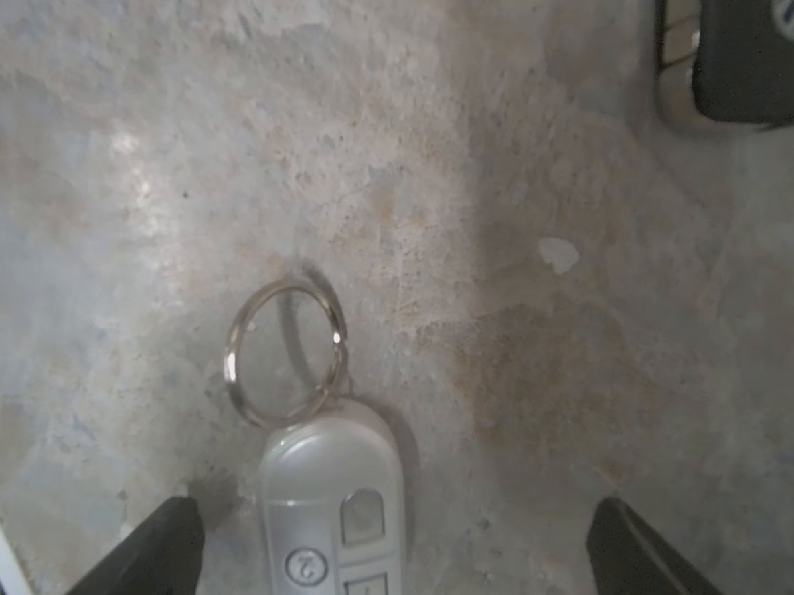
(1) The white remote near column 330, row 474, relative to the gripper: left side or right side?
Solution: That's left.
